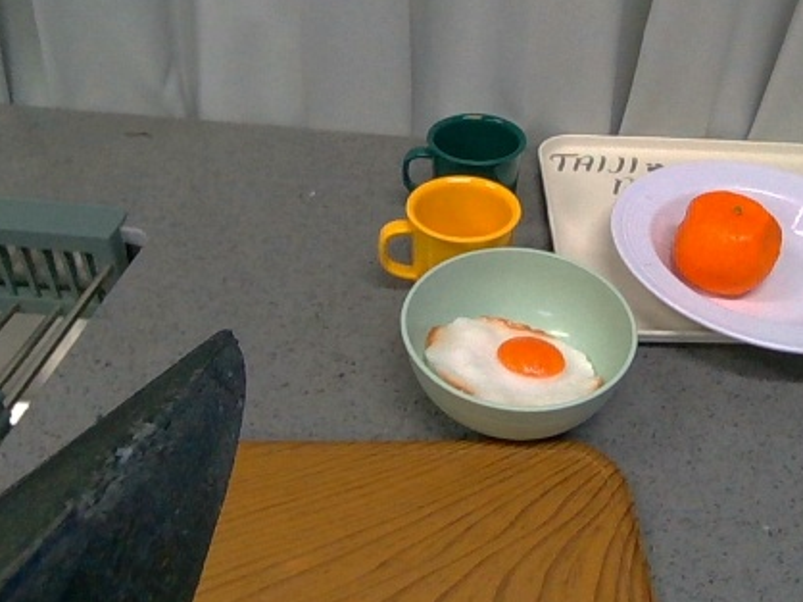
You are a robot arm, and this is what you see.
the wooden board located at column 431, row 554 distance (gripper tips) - 29.5 cm
